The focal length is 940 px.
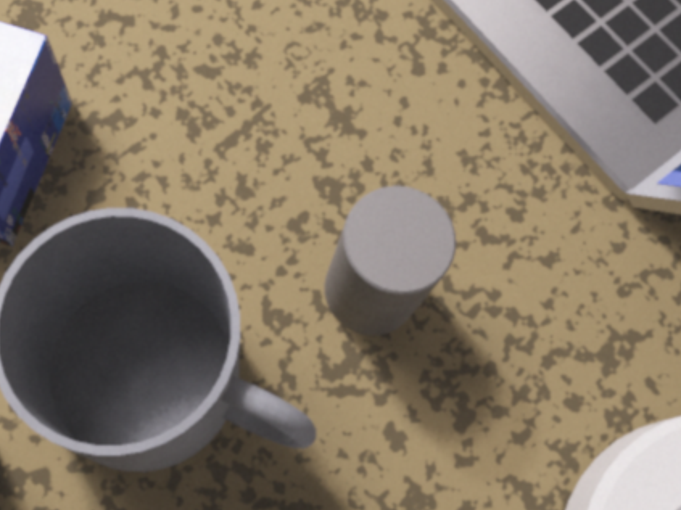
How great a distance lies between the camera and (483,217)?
0.45 m

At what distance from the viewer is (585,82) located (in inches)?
18.30

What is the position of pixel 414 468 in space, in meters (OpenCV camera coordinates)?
(0.031, 0.093, 0.417)

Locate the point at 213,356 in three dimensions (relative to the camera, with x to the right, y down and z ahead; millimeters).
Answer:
(-57, 45, 417)

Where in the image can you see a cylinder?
[388, 259]

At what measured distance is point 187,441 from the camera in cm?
34.6

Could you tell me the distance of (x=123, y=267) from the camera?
0.40 metres

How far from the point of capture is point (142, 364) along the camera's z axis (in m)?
0.41

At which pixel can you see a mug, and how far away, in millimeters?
(127, 343), 414 millimeters

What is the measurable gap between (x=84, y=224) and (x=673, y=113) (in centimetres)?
29.0

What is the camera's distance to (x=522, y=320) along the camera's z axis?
17.36 inches

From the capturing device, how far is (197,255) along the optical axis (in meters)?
0.34

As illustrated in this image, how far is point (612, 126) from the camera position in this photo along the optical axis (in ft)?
1.51
